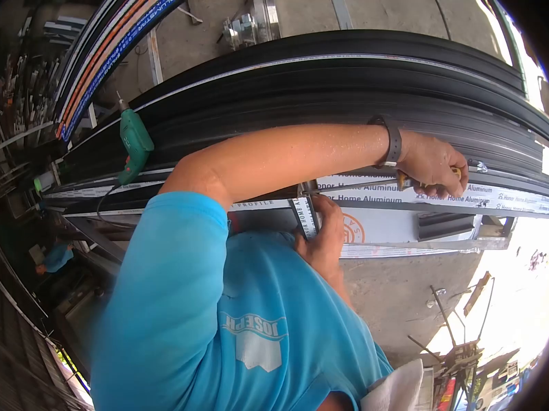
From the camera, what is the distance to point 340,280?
1.315 feet

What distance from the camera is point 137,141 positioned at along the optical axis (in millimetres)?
469

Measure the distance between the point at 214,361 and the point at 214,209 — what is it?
5.25 inches

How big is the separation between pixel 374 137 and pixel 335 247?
208 millimetres

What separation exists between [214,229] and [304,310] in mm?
154

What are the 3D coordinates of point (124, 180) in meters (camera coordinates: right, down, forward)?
(-0.467, -0.083, 0.537)

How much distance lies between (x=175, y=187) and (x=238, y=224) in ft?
1.507

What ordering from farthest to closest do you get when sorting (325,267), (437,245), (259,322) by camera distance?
(437,245), (325,267), (259,322)

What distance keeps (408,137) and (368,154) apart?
57 mm

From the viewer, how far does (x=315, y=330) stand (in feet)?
0.692

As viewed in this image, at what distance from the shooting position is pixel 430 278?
128.5 centimetres

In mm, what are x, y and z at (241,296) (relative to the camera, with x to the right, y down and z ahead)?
(-40, 113, 243)

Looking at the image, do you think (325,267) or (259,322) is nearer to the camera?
(259,322)

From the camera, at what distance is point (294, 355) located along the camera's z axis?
168mm

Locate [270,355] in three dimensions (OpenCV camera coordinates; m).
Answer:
(0.000, 0.135, 0.155)

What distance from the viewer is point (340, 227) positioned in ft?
1.144

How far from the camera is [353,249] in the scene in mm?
1358

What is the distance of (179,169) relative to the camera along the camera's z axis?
0.202 meters

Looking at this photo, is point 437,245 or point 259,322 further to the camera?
point 437,245

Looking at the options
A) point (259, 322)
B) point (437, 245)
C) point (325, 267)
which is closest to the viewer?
point (259, 322)

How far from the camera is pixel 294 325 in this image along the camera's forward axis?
0.211m

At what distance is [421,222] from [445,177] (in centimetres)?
29.4
